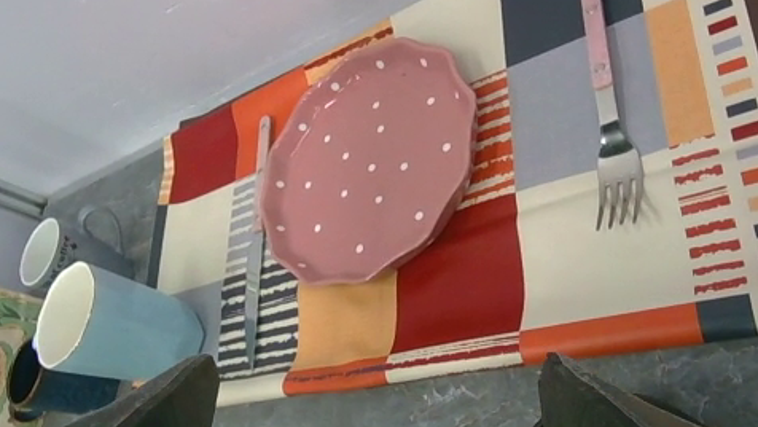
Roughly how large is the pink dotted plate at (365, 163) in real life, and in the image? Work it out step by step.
Physical span ≈ 19.5 cm
Opposite edges: (300, 281), (442, 48)
Apparent span = √((442 - 300)² + (281 - 48)²) = 273 px
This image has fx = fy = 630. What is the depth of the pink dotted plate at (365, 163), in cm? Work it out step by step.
Distance = focal length × physical span / apparent span = 630 × 19.5 / 273 = 45.0 cm
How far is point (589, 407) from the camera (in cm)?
11.5
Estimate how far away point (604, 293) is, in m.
0.339
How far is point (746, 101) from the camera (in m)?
0.325
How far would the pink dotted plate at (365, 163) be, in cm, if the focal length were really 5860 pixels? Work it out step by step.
Distance = focal length × physical span / apparent span = 5860 × 19.5 / 273 = 418.6 cm
